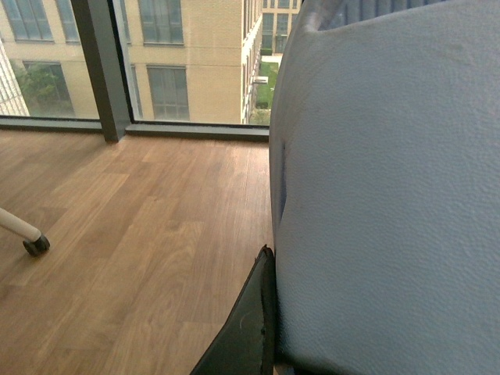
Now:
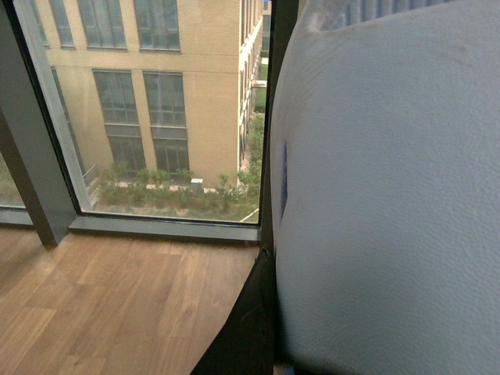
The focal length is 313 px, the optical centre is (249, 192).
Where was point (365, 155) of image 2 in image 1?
moved
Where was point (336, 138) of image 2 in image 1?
moved
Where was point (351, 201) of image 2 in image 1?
moved
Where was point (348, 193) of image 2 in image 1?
moved
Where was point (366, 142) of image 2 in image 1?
moved
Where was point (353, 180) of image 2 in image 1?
moved
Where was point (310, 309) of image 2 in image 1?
moved
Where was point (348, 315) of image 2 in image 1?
moved
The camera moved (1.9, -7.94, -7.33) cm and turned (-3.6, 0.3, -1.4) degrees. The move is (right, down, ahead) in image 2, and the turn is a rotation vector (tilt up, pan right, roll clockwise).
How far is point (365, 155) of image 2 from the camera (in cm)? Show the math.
Same point in image 1: it moved, so can't triangulate
Depth ≈ 6.3 cm
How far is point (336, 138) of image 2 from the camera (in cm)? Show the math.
Same point in image 1: it moved, so can't triangulate
Depth ≈ 6.5 cm
